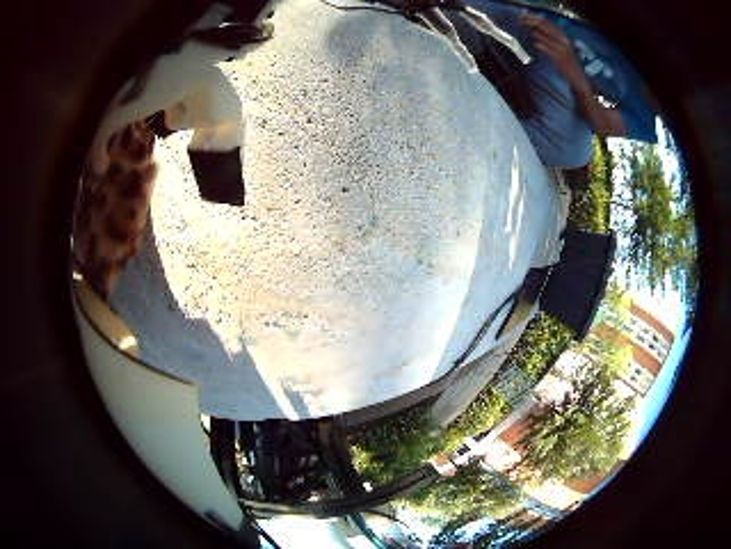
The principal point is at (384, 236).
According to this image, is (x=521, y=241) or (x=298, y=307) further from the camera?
(x=521, y=241)

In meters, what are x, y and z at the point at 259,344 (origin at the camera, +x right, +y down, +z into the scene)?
(-0.114, 0.083, 0.126)

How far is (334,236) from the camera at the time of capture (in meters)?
0.130

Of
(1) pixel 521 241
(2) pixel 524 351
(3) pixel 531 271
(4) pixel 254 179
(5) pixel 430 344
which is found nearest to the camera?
(4) pixel 254 179

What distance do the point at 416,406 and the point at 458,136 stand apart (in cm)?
242.8

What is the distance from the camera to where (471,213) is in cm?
19.8

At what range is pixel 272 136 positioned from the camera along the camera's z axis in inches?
3.48

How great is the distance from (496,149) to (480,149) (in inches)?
1.86

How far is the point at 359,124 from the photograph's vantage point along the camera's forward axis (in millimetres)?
112

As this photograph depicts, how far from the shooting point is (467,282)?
0.238 m

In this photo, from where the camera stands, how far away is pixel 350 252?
140 millimetres

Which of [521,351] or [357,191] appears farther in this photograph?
[521,351]

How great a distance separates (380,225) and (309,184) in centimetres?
6.6

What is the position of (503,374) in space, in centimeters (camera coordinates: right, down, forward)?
(303.7, 297.8, 312.8)

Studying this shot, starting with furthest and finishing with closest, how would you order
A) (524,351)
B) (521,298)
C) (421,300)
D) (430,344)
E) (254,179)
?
1. (524,351)
2. (521,298)
3. (430,344)
4. (421,300)
5. (254,179)

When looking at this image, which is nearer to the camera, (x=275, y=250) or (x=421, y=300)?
(x=275, y=250)

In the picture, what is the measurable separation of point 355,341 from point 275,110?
218mm

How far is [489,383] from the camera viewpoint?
3291 mm

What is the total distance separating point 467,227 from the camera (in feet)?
0.659

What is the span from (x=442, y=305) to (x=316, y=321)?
0.535 feet

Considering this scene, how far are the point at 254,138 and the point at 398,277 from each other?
16.9 centimetres

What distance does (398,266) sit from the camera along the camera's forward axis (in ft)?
0.550

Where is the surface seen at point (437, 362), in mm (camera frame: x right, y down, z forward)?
(109, 212, 296)
